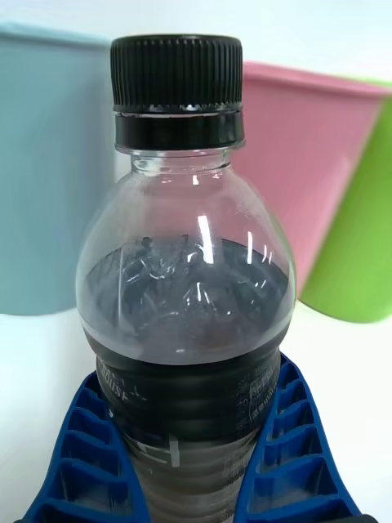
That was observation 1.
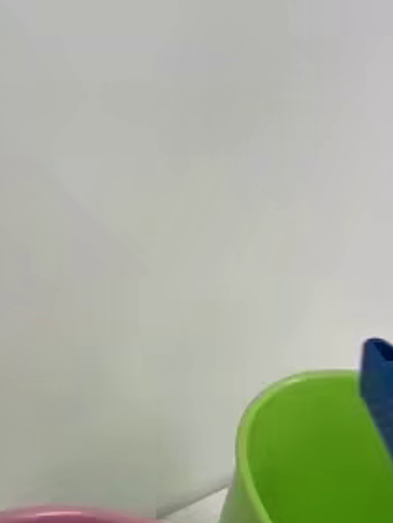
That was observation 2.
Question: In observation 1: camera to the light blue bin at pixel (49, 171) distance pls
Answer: About 9.1 inches from the camera.

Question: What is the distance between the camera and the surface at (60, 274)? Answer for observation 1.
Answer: Around 11.1 inches.

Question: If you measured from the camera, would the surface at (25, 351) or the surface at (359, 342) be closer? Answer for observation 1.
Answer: The surface at (25, 351) is closest.

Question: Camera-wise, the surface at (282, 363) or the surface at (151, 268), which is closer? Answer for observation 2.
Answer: The closer one is the surface at (151, 268).

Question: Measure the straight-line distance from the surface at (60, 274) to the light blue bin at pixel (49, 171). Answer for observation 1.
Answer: roughly 3.6 inches

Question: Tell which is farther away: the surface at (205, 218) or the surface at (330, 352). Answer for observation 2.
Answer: The surface at (330, 352), by depth.

